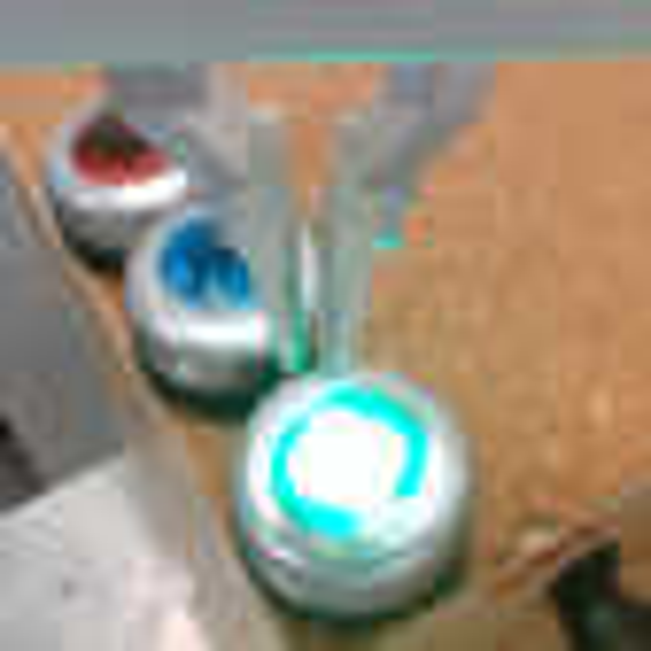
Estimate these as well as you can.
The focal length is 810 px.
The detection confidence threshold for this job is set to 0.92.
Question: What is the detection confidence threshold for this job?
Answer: The detection confidence threshold is 0.92.

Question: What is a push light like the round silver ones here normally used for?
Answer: Giving light when pressed

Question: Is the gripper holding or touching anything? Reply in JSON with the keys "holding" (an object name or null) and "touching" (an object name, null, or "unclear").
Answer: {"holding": null, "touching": "unclear"}

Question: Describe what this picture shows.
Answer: A gripper points down over a brown surface with a row of three round silver lights or buttons, the nearest of which is glowing.

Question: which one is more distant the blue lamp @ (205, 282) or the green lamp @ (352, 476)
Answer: blue lamp

